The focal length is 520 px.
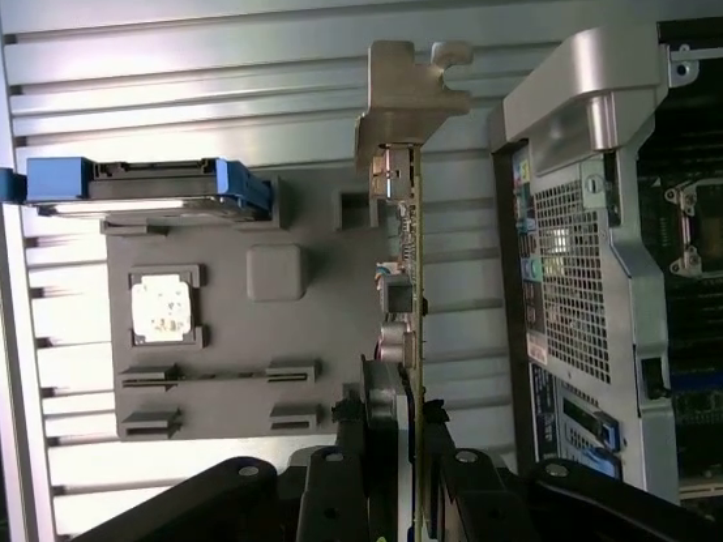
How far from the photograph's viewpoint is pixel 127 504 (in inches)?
16.29

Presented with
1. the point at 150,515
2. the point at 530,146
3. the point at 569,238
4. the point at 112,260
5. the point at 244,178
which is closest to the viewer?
the point at 150,515

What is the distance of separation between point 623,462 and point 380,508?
189mm

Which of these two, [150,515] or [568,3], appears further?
[568,3]

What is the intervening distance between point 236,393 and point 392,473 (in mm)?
295

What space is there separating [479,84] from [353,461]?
36.3cm

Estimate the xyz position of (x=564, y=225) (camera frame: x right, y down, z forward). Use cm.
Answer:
(12.2, -2.7, 30.7)

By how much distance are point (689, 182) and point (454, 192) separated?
0.580ft

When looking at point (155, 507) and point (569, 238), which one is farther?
point (569, 238)

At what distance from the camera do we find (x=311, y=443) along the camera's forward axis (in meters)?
0.412

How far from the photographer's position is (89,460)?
41.2 cm

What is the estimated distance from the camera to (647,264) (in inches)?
9.63

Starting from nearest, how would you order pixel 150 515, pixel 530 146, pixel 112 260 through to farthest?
pixel 150 515 < pixel 530 146 < pixel 112 260

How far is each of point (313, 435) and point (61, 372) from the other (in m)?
0.208

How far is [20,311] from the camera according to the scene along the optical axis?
0.405 meters

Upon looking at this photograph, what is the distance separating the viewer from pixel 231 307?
15.79 inches

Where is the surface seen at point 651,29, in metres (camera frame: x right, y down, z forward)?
(0.135, -0.112, 0.235)

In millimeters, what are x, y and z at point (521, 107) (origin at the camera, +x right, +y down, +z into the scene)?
(100, -102, 317)

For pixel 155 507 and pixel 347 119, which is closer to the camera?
pixel 155 507

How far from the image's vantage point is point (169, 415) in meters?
0.390

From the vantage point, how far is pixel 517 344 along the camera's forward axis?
0.393m

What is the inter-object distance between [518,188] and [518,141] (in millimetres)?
39

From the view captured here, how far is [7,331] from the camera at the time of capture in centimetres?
40.4
